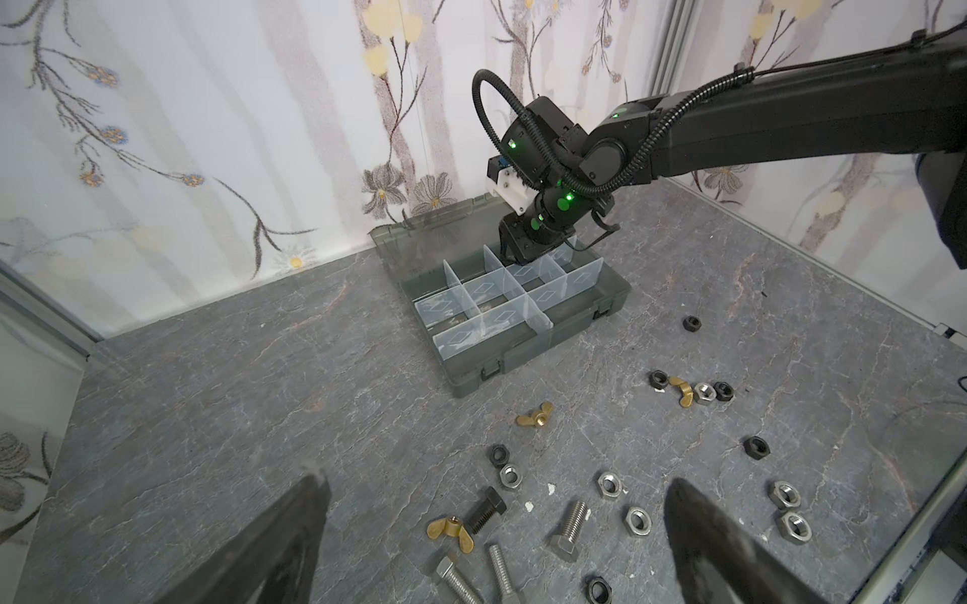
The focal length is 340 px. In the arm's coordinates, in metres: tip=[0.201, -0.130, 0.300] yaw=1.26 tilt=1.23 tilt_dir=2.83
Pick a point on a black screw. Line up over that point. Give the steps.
Black screw: pixel (491, 504)
Spot straight below the gripper: (494, 598)
Gap right in the image ≈ -0.001 m
Gap up in the image ≈ 0.070 m
Image right, in the arm's axes = (cos(yaw), sin(yaw)) = (cos(1.26), sin(1.26)) = (0.306, 0.952)
Image up, in the arm's axes = (-sin(yaw), cos(yaw)) = (-0.952, 0.306)
Move = gap right · image right + gap up · image up = -0.001 · (0.306, 0.952) + 0.070 · (-0.952, 0.306) = (-0.067, 0.020) m
New position = tip + move = (0.201, -0.130) + (-0.067, 0.020) = (0.134, -0.110) m
Length of the move = √((-0.067)² + 0.020²) = 0.070 m
Lined up already (within 0.02 m)? 0.070 ≥ 0.02, so no
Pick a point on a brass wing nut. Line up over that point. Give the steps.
Brass wing nut: pixel (448, 527)
Spot straight below the gripper: (494, 598)
Gap right in the image ≈ -0.045 m
Gap up in the image ≈ 0.051 m
Image right, in the arm's axes = (cos(yaw), sin(yaw)) = (cos(1.26), sin(1.26)) = (0.306, 0.952)
Image up, in the arm's axes = (-sin(yaw), cos(yaw)) = (-0.952, 0.306)
Move = gap right · image right + gap up · image up = -0.045 · (0.306, 0.952) + 0.051 · (-0.952, 0.306) = (-0.062, -0.027) m
New position = tip + move = (0.201, -0.130) + (-0.062, -0.027) = (0.139, -0.157) m
Length of the move = √((-0.062)² + (-0.027)²) = 0.068 m
Lined up already (within 0.02 m)? 0.068 ≥ 0.02, so no
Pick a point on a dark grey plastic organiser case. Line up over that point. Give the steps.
Dark grey plastic organiser case: pixel (495, 313)
Spot straight below the gripper: (494, 598)
Gap right in the image ≈ 0.005 m
Gap up in the image ≈ 0.283 m
Image right, in the arm's axes = (cos(yaw), sin(yaw)) = (cos(1.26), sin(1.26)) = (0.306, 0.952)
Image up, in the arm's axes = (-sin(yaw), cos(yaw)) = (-0.952, 0.306)
Move = gap right · image right + gap up · image up = 0.005 · (0.306, 0.952) + 0.283 · (-0.952, 0.306) = (-0.268, 0.091) m
New position = tip + move = (0.201, -0.130) + (-0.268, 0.091) = (-0.067, -0.039) m
Length of the move = √((-0.268)² + 0.091²) = 0.283 m
Lined up already (within 0.02 m)? 0.283 ≥ 0.02, so no
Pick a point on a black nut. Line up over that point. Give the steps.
Black nut: pixel (757, 447)
Spot straight below the gripper: (494, 598)
Gap right in the image ≈ 0.310 m
Gap up in the image ≈ 0.124 m
Image right, in the arm's axes = (cos(yaw), sin(yaw)) = (cos(1.26), sin(1.26)) = (0.306, 0.952)
Image up, in the arm's axes = (-sin(yaw), cos(yaw)) = (-0.952, 0.306)
Move = gap right · image right + gap up · image up = 0.310 · (0.306, 0.952) + 0.124 · (-0.952, 0.306) = (-0.023, 0.333) m
New position = tip + move = (0.201, -0.130) + (-0.023, 0.333) = (0.178, 0.203) m
Length of the move = √((-0.023)² + 0.333²) = 0.334 m
Lined up already (within 0.02 m)? 0.334 ≥ 0.02, so no
